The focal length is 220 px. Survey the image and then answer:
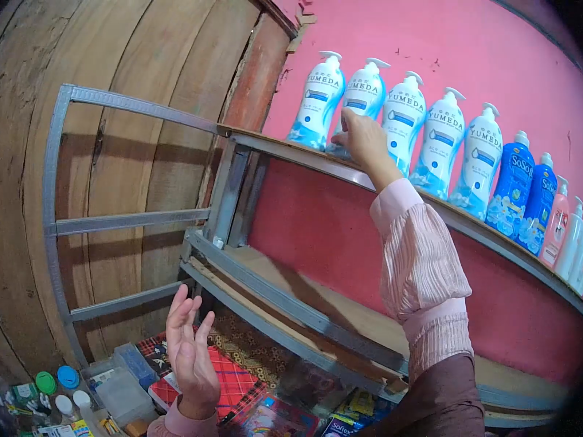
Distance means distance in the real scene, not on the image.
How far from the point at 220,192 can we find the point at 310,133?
314mm

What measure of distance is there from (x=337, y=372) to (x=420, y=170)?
432 mm

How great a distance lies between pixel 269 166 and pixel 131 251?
0.53 metres

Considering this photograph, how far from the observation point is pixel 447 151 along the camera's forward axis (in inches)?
13.46

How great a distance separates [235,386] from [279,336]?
23.7 cm

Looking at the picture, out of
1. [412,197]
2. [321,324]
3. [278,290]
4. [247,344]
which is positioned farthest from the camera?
[247,344]

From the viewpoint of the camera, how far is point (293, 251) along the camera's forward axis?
2.470 ft

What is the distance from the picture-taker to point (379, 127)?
13.10 inches

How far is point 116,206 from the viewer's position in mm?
433

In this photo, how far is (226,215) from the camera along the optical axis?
0.68m

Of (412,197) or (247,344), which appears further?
(247,344)

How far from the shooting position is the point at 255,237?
82.7 cm

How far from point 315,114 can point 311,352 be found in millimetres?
490

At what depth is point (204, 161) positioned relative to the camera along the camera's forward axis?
25.61 inches

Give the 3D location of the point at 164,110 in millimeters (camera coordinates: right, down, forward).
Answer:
(-264, -231, 378)

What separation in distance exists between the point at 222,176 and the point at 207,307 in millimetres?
491

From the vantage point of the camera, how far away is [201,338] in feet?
0.84

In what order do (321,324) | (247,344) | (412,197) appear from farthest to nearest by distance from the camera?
(247,344)
(321,324)
(412,197)

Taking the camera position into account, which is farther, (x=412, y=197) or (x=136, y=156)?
(x=136, y=156)

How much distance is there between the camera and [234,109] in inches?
25.41

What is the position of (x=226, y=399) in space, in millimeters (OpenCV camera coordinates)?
(-148, 449, 399)

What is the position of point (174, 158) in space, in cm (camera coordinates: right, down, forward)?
(-32.7, -17.2, 55.3)
